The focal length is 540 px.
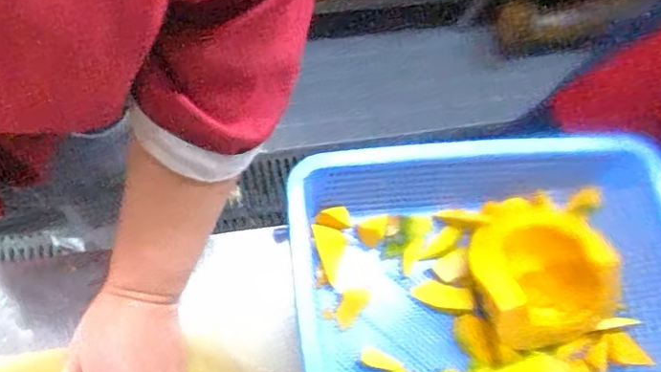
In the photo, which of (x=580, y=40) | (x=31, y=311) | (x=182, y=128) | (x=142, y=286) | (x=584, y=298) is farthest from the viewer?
(x=580, y=40)

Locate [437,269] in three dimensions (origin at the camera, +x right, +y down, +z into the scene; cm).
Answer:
(9.1, 7.4, 49.2)

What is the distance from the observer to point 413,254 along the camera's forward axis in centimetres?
49.6

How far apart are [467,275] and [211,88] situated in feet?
0.956

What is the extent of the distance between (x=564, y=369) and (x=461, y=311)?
107mm

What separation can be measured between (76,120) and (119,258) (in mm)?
120

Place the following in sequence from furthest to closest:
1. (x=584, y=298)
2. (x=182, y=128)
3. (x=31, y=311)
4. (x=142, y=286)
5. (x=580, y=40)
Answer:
(x=580, y=40) > (x=584, y=298) > (x=31, y=311) > (x=142, y=286) > (x=182, y=128)

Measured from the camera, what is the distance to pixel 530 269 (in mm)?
498

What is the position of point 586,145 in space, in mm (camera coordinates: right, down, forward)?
(203, -31, 483)

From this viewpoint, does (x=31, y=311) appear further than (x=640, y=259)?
No

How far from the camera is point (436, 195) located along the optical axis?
509 mm

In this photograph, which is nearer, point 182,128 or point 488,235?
point 182,128

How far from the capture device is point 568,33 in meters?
1.321

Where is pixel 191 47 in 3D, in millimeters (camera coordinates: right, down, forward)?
(-74, -73, 281)

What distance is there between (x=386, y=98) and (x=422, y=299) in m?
0.983

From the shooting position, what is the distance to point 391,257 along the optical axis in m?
0.501

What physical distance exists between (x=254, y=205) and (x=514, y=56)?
1025 millimetres

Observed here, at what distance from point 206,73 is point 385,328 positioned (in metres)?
0.283

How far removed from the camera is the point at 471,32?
1561 millimetres

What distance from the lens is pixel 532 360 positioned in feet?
1.588

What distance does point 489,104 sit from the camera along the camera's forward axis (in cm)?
156.3

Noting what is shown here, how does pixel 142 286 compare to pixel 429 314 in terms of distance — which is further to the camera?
pixel 429 314

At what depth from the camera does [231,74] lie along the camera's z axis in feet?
0.968
